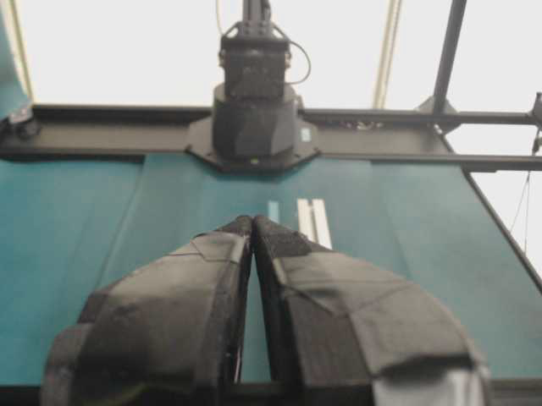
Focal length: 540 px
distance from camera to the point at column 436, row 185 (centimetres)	75
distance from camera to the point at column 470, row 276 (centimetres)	57
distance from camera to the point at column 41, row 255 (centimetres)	58
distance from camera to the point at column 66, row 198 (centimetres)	69
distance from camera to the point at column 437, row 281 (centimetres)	56
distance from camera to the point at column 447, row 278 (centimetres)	57
